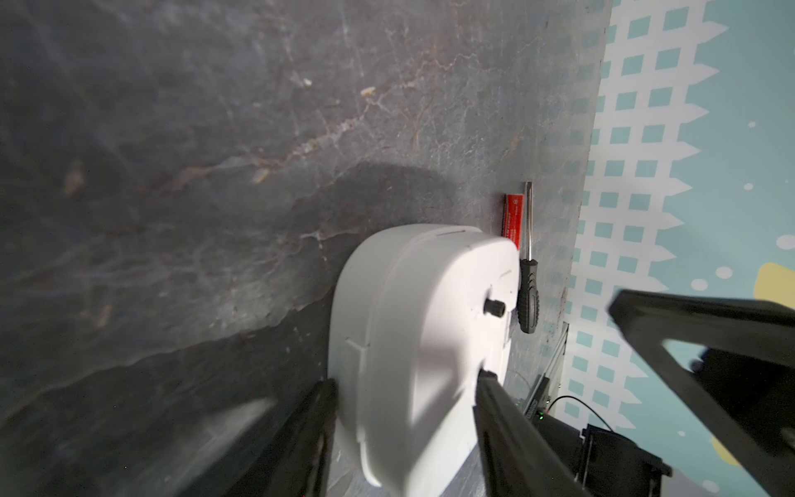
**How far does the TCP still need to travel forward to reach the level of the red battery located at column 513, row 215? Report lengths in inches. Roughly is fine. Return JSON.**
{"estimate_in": 5}

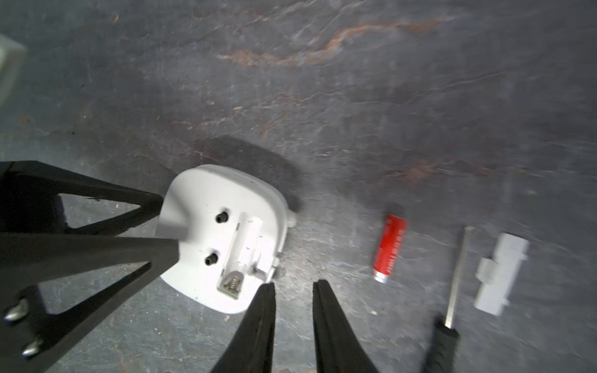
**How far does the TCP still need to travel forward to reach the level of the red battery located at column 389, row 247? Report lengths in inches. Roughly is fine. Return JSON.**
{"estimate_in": 2}

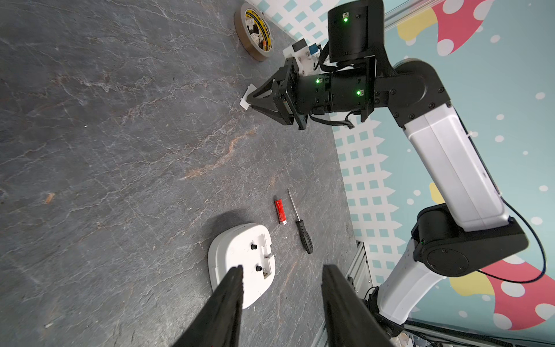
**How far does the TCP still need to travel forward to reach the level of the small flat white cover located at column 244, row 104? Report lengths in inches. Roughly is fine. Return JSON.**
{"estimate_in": 12}

